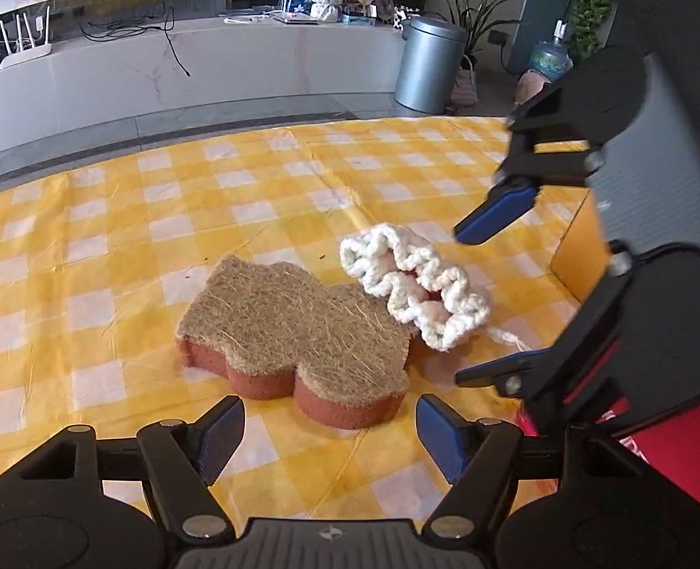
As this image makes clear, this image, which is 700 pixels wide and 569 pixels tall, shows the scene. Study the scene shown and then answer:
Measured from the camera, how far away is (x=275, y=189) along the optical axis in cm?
33.3

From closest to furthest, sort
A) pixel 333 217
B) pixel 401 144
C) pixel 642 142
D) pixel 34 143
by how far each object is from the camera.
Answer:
pixel 642 142 → pixel 333 217 → pixel 401 144 → pixel 34 143

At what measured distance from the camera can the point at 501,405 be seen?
0.223 meters

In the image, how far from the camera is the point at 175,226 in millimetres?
283

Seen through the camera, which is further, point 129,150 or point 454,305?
point 129,150

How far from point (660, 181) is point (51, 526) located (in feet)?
0.547

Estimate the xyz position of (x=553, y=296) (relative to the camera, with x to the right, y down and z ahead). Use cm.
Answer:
(15.8, 0.8, 30.0)

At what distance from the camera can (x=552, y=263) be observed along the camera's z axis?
320mm

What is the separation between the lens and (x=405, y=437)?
0.659 ft

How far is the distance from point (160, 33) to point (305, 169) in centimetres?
120.3

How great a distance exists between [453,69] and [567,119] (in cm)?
165.9

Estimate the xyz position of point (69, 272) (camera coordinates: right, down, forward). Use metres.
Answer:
(-0.186, -0.010, 0.237)

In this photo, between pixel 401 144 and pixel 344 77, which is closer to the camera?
pixel 401 144

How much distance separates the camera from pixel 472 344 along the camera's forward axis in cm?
25.2

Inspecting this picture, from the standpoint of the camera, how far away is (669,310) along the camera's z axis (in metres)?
0.093

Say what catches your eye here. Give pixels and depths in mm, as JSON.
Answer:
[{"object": "white marble bench", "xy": [159, 72], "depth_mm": 1202}, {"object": "grey bin", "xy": [427, 63], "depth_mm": 1497}, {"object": "yellow checked cloth", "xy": [45, 287], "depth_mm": 224}]

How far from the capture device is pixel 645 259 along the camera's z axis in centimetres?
10.3

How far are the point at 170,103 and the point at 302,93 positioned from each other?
51.9 cm
